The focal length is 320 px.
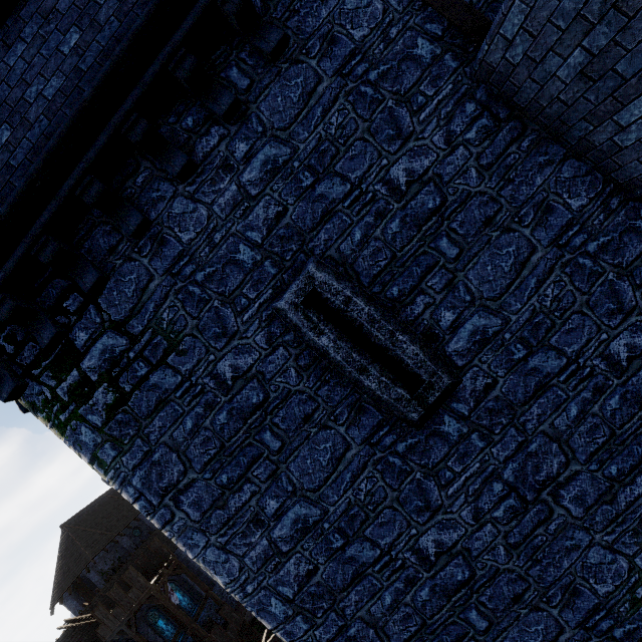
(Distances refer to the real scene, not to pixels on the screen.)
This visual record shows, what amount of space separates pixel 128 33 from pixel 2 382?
495 centimetres

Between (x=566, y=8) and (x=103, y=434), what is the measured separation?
715 centimetres

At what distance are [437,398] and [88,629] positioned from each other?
127 ft

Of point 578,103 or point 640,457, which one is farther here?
point 640,457

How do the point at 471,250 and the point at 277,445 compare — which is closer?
the point at 471,250

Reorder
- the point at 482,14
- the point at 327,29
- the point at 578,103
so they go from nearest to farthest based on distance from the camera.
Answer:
the point at 578,103 < the point at 482,14 < the point at 327,29

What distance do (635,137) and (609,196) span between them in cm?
79

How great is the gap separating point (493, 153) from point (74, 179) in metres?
5.37

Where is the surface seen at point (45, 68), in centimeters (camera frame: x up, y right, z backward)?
(319, -348, -405)

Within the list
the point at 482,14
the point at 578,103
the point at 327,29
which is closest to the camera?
the point at 578,103

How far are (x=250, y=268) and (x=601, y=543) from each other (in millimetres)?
5788

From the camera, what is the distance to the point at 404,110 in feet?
13.7

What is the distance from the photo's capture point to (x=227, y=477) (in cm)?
449

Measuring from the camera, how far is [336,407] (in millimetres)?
4340

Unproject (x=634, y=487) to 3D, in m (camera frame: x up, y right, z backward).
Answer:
(-2.10, 3.96, -4.06)

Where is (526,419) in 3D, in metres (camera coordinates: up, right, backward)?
(-1.28, 2.65, -4.14)

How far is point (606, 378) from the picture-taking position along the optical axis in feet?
13.3

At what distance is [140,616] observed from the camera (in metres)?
28.9

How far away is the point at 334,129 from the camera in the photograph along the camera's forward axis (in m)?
4.26

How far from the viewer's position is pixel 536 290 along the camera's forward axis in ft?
13.4

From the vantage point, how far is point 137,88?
13.2 ft

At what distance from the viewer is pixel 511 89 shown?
389 centimetres
